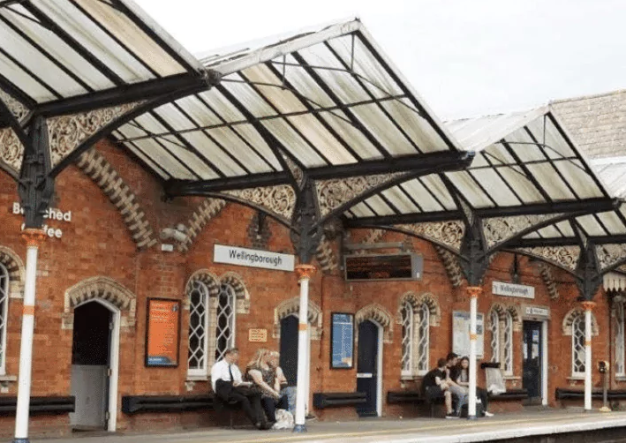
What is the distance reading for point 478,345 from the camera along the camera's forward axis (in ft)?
78.0

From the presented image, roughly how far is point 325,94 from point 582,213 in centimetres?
608

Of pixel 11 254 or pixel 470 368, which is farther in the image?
pixel 470 368

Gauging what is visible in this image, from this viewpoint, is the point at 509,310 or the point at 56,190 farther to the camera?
the point at 509,310

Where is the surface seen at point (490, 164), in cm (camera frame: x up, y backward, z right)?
(93, -1739, 290)

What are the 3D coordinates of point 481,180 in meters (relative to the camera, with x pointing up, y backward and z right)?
(0.69, -17.98, 2.85)

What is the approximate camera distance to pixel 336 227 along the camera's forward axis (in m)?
20.2

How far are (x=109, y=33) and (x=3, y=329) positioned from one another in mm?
5556

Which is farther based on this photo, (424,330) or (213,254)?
(424,330)

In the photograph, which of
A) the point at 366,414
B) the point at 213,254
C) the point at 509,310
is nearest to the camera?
the point at 213,254

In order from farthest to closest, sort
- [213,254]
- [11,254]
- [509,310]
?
[509,310] → [213,254] → [11,254]

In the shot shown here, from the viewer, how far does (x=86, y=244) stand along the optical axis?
15.9 metres

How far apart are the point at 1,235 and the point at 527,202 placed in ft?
29.0

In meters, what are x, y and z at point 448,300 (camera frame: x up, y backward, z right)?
(-1.72, -23.09, 2.95)

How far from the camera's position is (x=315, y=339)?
19.8 m

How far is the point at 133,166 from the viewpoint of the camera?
16656 millimetres

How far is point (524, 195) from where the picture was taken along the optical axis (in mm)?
18324

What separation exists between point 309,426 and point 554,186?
574cm

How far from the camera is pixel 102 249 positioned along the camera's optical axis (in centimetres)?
1618

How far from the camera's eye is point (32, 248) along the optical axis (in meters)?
12.3

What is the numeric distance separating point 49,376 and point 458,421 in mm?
7777

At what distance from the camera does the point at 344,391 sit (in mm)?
20315

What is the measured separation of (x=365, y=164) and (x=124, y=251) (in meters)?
4.05
